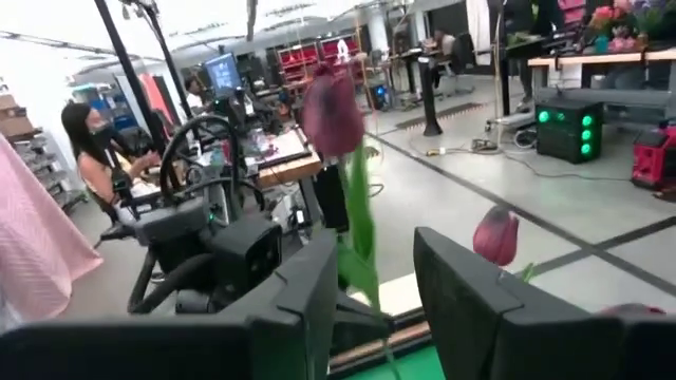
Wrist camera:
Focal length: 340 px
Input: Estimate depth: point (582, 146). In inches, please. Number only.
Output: 110.1
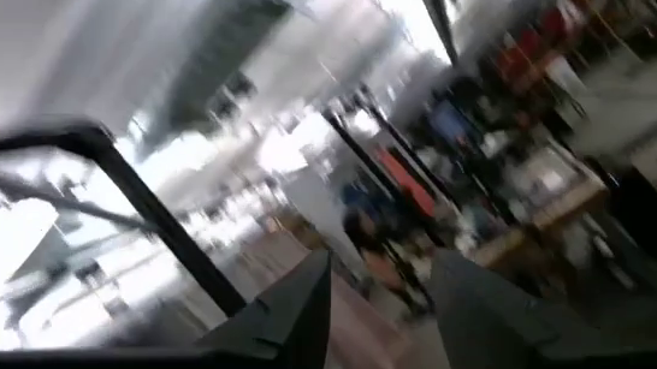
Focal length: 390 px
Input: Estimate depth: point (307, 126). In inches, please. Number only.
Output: 140.4
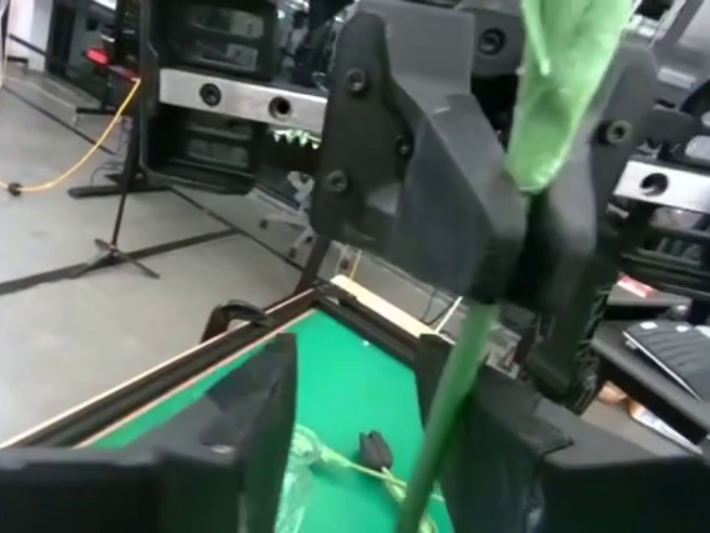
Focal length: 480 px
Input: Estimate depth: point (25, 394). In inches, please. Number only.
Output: 52.5
